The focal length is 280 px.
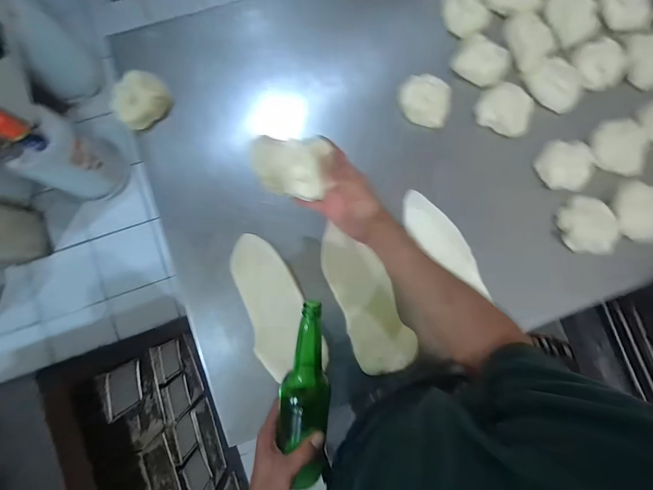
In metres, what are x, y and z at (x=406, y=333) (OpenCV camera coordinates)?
(0.160, 0.178, 0.567)

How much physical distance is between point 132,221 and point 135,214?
43 millimetres

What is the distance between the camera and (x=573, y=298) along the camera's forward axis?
607mm

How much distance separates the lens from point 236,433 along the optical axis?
0.558 metres

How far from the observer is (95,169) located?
45.05 inches

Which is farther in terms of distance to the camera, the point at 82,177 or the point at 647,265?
the point at 82,177

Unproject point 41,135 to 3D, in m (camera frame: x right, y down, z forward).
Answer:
(-1.004, -0.385, 0.996)

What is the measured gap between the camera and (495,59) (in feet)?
1.912

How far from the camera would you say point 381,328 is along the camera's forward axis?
571 millimetres

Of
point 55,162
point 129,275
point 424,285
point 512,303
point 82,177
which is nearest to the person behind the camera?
point 424,285

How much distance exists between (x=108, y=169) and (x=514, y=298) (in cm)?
158.8

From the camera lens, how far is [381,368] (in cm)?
55.2

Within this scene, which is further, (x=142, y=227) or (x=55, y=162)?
(x=142, y=227)

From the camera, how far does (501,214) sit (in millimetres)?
656

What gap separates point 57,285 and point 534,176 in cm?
176.1

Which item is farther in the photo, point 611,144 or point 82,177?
point 82,177

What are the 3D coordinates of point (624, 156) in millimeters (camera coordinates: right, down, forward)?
(637, -188, 604)

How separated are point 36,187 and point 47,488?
124.4 cm

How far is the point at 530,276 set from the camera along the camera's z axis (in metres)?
0.640

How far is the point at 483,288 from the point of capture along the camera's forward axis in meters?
0.590

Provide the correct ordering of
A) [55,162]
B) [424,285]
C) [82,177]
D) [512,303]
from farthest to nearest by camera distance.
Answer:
1. [82,177]
2. [55,162]
3. [512,303]
4. [424,285]

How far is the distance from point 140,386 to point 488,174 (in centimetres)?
113.6

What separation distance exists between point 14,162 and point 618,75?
1722 millimetres
